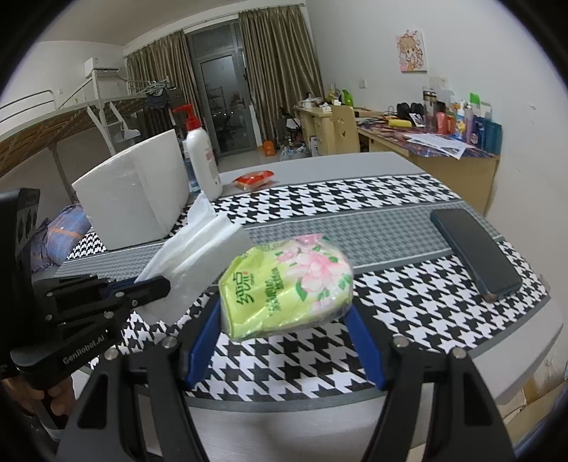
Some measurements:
Between the green floral tissue pack and the dark phone at column 462, row 225, the greater distance from the camera belongs to the dark phone.
The depth of the small red packet is 0.402 m.
A gripper closing on the green floral tissue pack needs an opening of about 0.071 m.
The actual distance between the green floral tissue pack at column 284, row 286 and the small red packet at column 253, row 180 is close to 0.330 m.
